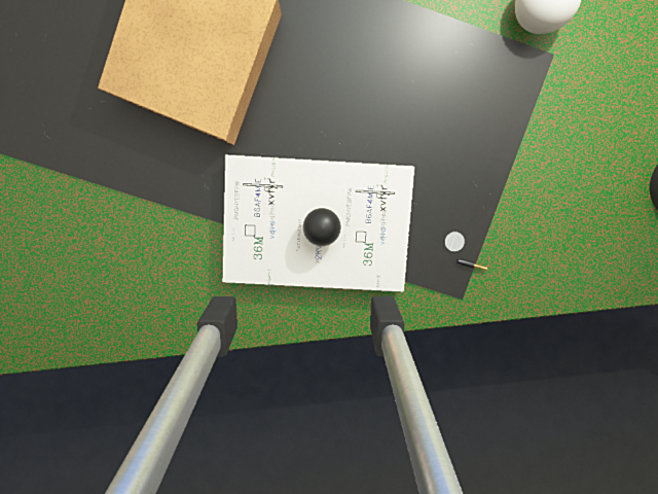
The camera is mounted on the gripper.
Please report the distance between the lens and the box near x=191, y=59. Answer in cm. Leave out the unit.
42.9
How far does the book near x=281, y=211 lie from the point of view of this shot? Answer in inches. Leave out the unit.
18.6
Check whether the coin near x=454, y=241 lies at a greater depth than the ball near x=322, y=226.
Yes.
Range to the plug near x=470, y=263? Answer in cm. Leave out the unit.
50.5
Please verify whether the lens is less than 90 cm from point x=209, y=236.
Yes.
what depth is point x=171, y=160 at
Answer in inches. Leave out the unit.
19.2
